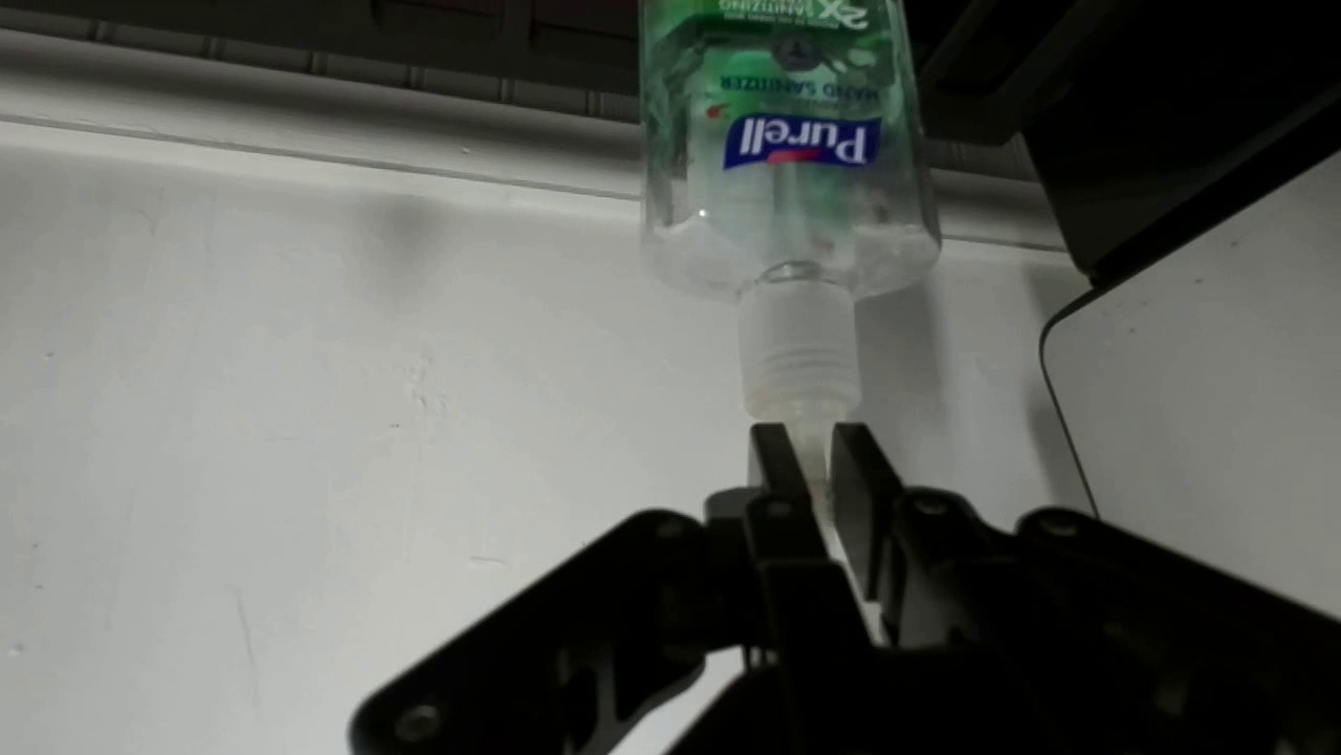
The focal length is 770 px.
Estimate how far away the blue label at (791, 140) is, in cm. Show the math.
Physical span ≈ 3.3 cm
Endpoints: (726, 141), (879, 139)
Apparent span = √((879 − 726)² + (141 − 139)²) = 153 px
Distance = focal length × physical span / apparent span = 770 × 3.3 / 153 = 16.6 cm
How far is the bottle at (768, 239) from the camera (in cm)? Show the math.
Physical span ≈ 6.5 cm
Endpoints: (642, 240), (939, 238)
Apparent span = √((939 − 642)² + (240 − 238)²) = 297 px
Distance = focal length × physical span / apparent span = 770 × 6.5 / 297 = 16.9 cm
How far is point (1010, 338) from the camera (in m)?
0.43
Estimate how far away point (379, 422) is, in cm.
32.1
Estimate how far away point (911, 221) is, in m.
0.17
